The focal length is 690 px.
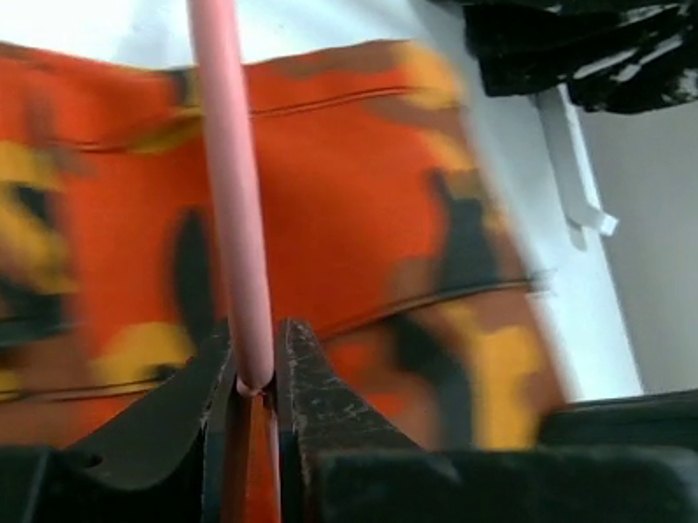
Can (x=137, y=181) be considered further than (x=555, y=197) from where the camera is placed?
No

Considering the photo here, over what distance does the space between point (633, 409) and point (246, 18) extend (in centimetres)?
23.3

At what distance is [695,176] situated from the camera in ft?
2.044

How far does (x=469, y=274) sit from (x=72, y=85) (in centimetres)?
14.5

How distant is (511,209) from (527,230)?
0.068 feet

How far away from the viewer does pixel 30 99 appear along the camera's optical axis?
210mm

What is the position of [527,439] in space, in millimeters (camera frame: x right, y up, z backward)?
(52, -52, -207)

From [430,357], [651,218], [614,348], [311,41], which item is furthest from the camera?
[651,218]

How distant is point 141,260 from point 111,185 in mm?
28

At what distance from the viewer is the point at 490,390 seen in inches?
7.95

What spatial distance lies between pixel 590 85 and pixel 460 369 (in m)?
0.397

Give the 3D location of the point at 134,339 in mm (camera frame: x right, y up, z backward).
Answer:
(-68, -25, -212)

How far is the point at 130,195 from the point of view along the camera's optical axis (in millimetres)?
226

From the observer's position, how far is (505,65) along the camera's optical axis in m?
0.508

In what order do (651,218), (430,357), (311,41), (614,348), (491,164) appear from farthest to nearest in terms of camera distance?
(651,218) → (614,348) → (491,164) → (311,41) → (430,357)

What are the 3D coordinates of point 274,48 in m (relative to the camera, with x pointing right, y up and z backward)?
(-0.036, 0.103, -0.328)

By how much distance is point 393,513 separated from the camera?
0.105 feet

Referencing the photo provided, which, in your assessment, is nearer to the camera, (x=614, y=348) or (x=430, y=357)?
(x=430, y=357)

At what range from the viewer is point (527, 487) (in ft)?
0.110

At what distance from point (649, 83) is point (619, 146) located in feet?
0.508

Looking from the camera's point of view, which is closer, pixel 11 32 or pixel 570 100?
pixel 11 32

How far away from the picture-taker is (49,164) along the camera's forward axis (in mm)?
207

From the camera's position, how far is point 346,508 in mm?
32
